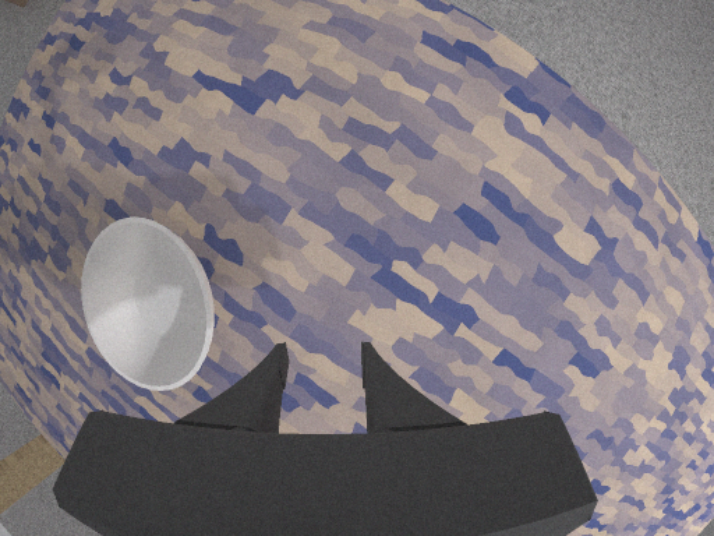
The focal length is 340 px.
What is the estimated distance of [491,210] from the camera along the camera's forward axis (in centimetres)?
18.4

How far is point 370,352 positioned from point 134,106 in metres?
0.232

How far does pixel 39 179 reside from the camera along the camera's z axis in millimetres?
205

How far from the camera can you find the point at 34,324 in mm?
222

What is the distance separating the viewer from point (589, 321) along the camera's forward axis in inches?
7.35

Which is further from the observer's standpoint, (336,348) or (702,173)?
(702,173)

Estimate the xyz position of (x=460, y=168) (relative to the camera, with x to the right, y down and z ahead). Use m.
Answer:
(0.059, -0.056, 0.183)

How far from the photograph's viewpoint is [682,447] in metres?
0.191

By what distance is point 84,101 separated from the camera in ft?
0.635

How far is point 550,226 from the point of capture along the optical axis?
182 millimetres

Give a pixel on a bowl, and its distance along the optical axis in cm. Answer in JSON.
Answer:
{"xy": [148, 303], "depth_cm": 20.2}

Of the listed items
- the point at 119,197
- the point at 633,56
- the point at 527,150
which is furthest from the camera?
the point at 633,56

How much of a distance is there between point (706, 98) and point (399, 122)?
57.88 inches

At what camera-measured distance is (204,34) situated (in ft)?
0.598

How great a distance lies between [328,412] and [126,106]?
25.8cm

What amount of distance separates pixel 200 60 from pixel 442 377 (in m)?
0.259

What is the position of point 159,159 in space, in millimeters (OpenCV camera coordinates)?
(-131, -72, 195)

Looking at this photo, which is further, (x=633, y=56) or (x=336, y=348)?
(x=633, y=56)
